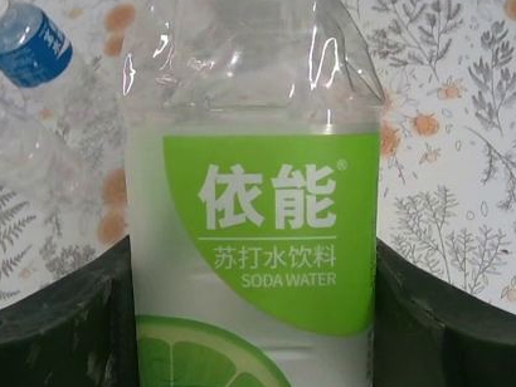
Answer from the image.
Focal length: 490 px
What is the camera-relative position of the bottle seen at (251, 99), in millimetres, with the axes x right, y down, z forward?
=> 0, -14, 95
